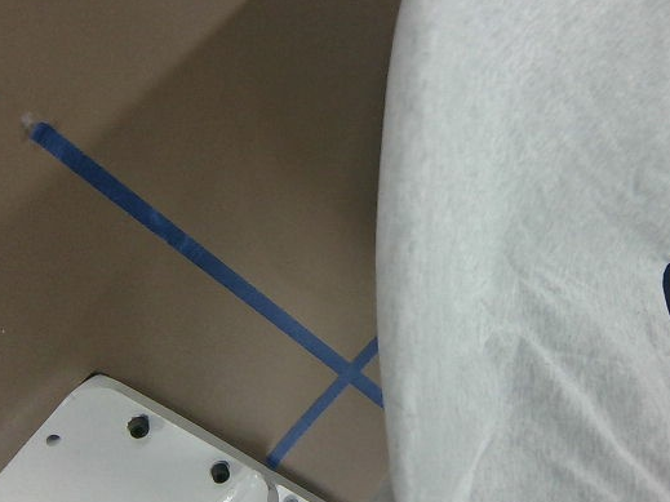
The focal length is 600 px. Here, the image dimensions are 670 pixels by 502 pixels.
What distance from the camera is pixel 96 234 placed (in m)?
0.302

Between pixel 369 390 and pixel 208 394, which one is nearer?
pixel 208 394

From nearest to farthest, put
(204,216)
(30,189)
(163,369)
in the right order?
(30,189), (204,216), (163,369)

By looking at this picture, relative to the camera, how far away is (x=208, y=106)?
30.0 cm

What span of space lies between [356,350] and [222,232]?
116 mm

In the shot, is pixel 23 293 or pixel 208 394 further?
pixel 208 394

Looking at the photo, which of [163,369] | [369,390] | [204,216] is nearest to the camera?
[204,216]

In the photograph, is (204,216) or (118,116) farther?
(204,216)

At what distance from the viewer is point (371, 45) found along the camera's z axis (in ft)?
1.036

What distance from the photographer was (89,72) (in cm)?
27.7

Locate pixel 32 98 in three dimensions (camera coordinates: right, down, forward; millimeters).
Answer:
(-135, -68, 273)

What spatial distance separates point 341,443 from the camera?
395 mm

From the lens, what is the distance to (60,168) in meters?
0.286

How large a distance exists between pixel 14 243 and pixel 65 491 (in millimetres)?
139

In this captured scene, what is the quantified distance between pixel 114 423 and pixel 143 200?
0.123 meters

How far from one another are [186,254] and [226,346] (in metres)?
0.061

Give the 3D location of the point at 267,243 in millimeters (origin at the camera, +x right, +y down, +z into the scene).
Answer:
(-37, -4, 333)

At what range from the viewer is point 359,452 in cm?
40.2

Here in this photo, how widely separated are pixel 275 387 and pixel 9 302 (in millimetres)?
151

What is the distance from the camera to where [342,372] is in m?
0.378

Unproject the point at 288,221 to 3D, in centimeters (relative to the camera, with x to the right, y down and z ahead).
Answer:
(-2.6, -1.6, 33.2)

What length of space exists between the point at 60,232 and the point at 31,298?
37mm

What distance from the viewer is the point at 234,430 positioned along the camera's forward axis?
0.365 m
